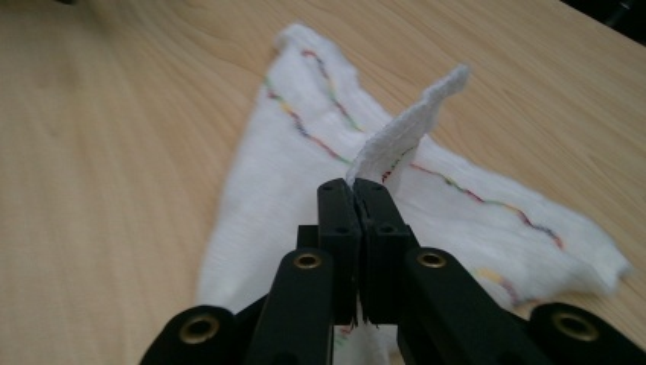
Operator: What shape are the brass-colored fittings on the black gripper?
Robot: Round, like rings
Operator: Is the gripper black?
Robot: Yes, it is black.
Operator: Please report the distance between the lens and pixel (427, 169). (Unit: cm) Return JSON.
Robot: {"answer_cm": 20.2}
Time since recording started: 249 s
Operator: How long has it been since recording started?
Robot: 249 seconds
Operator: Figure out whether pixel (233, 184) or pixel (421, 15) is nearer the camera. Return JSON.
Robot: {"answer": "pixel (233, 184)"}
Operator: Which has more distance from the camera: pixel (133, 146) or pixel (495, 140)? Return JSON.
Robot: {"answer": "pixel (495, 140)"}
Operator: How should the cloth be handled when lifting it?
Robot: Pinch a raised fold firmly and lift slowly so that it doesn't slip out.
